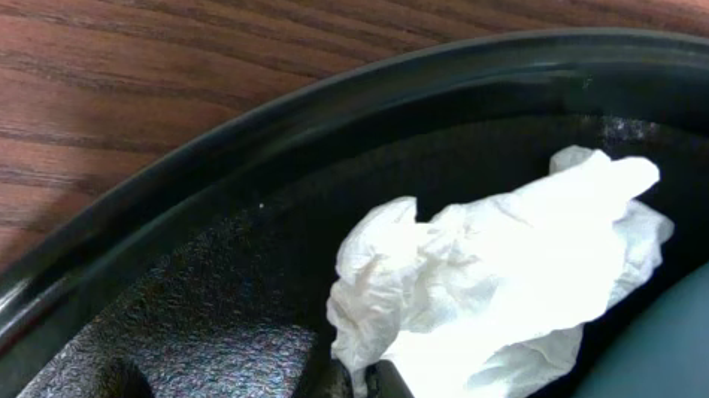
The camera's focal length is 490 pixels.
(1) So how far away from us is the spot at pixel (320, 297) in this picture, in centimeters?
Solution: Approximately 10.8cm
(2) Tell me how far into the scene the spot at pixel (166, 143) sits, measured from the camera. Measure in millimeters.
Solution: Approximately 101mm
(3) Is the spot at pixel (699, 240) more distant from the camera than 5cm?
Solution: Yep
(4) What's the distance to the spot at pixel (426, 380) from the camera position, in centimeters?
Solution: Approximately 10.2cm
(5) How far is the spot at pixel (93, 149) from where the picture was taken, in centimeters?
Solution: Approximately 9.8cm
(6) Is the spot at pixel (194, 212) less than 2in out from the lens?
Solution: Nope
